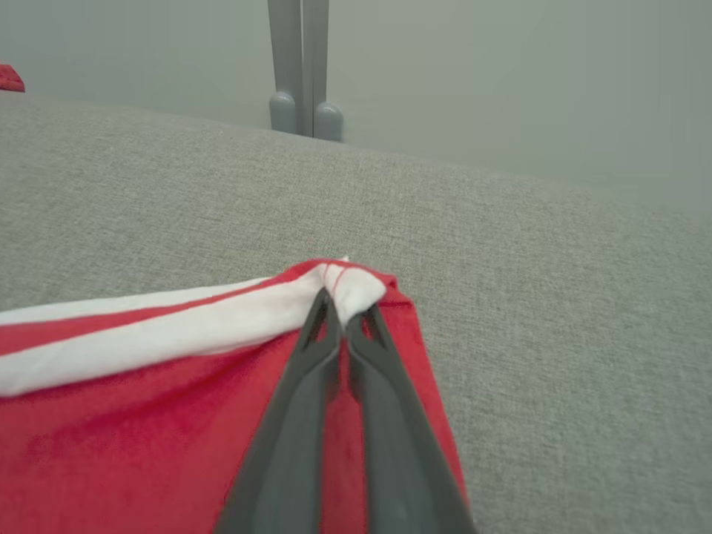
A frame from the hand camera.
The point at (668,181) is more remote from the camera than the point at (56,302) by 36.7 cm.
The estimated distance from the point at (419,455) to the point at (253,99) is 57.8 cm.
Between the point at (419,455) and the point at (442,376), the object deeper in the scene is the point at (442,376).
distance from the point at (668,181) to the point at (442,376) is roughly 55.2 cm
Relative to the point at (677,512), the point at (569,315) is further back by 4.6 cm.
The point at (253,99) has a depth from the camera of 53.6 cm.
